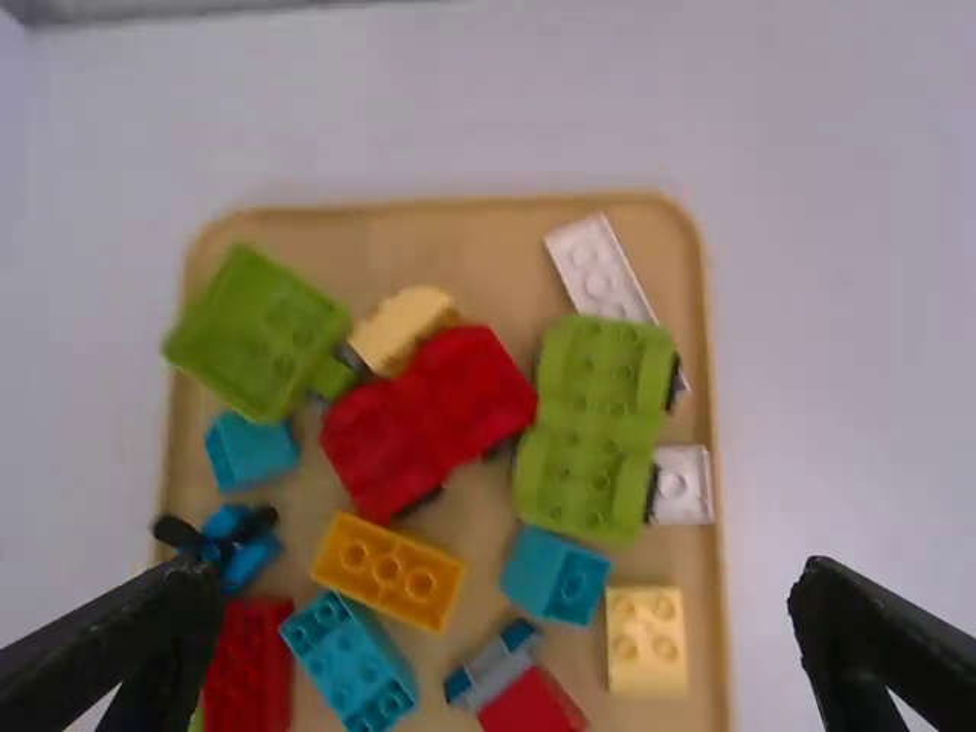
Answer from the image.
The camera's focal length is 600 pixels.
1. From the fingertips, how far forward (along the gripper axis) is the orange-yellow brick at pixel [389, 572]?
0.127 meters
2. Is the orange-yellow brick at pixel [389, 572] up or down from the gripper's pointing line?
down
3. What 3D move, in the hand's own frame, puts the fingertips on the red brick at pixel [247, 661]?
0.114 meters left, 0.159 meters down, 0.110 meters forward
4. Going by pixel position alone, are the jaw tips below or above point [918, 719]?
above
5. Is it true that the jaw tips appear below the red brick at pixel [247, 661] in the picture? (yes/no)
no
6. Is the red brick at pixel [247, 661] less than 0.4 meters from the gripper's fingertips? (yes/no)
yes
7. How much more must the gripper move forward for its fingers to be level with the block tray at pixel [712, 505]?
0.142 meters
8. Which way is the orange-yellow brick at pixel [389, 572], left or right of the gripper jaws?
left
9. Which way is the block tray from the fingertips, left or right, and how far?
0.094 meters right
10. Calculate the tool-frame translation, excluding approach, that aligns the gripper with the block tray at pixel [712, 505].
0.094 meters right, 0.098 meters down
